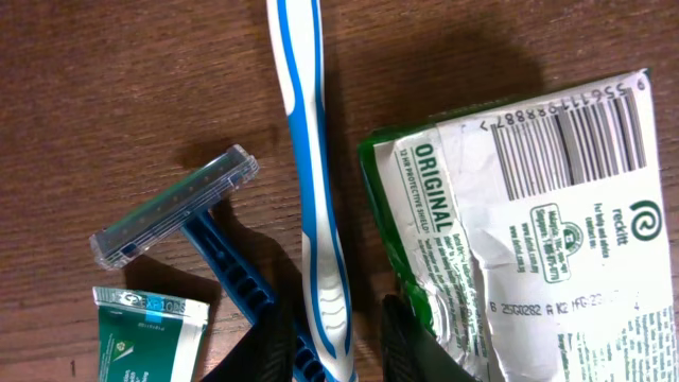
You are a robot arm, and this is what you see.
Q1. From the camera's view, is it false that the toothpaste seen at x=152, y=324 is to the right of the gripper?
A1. Yes.

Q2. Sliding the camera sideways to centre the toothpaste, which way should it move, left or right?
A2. Left.

